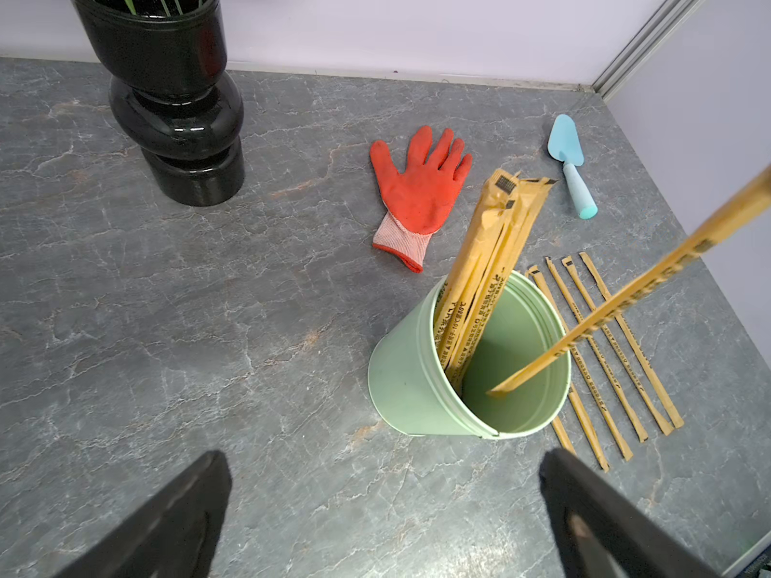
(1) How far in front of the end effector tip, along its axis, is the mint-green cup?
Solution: Roughly 0.103 metres ahead of the tips.
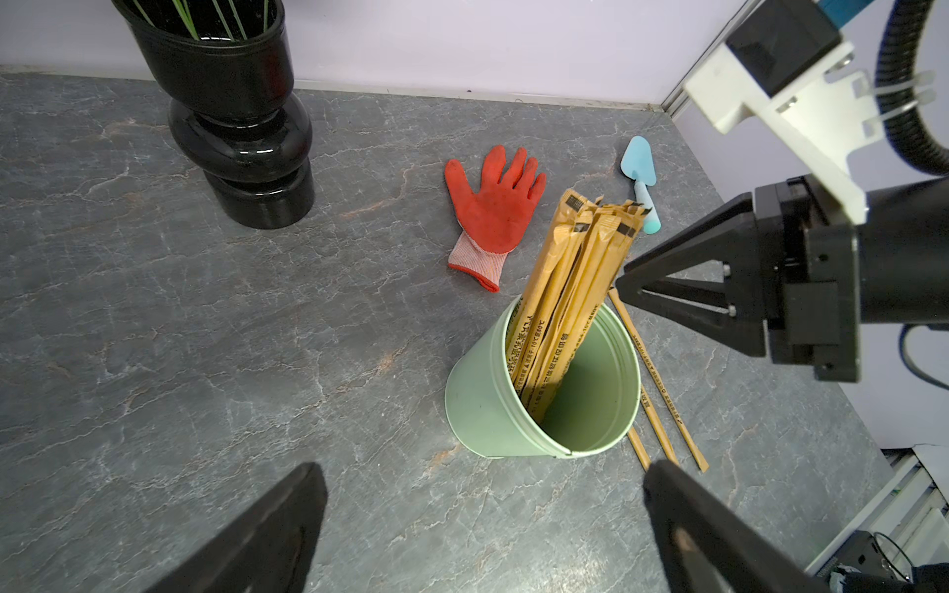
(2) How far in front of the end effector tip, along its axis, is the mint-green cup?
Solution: Roughly 0.125 metres ahead of the tips.
